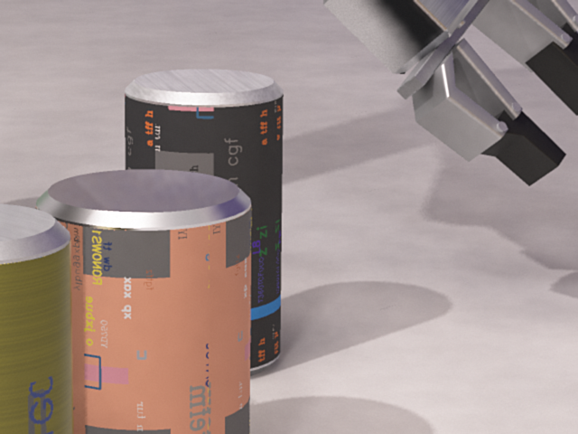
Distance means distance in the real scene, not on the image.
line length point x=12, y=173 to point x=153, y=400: 564 mm
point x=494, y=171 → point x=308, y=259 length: 245 mm
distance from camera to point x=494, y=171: 1231 mm
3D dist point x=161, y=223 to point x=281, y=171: 185 mm
